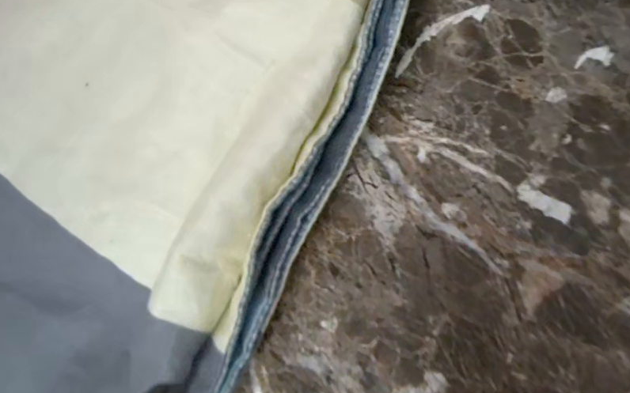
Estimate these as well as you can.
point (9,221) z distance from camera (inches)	9.0
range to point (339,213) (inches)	7.7
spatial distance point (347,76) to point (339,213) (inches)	1.8
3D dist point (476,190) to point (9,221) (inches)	7.0
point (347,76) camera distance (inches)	7.0
